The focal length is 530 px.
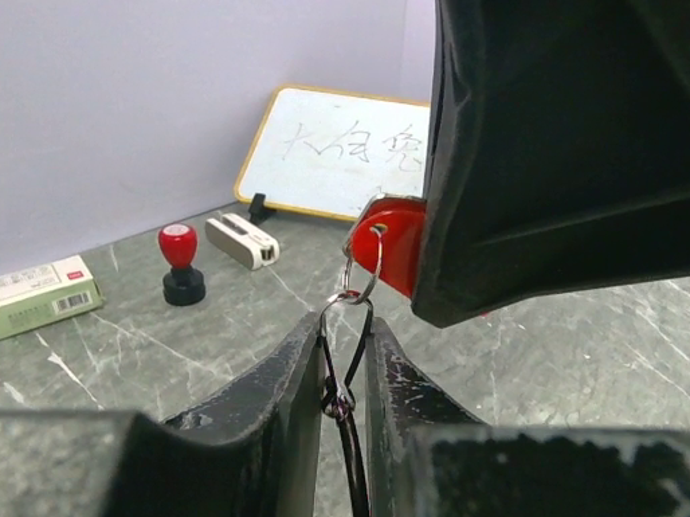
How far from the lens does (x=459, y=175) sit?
8.6 centimetres

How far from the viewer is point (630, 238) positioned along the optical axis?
9.6 cm

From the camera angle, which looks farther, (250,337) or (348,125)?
(348,125)

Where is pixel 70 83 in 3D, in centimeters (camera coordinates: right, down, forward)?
(-29.1, -18.5, 56.8)

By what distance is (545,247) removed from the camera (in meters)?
0.106

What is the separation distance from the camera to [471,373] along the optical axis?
453 mm

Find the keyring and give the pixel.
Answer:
(347, 344)

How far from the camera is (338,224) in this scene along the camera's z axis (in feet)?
2.287

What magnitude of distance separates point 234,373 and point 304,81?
50.1 cm

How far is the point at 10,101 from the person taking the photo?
53.5 centimetres

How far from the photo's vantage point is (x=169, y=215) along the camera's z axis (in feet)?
2.354

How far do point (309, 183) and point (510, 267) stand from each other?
0.589 m

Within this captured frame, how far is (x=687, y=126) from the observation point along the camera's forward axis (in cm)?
7.1

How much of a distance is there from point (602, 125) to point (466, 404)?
14.76 inches

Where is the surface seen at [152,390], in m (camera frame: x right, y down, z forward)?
(-0.154, 0.105, 0.424)

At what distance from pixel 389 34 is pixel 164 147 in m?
0.423

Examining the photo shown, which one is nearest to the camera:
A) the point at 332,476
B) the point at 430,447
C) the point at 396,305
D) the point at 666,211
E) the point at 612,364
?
the point at 430,447
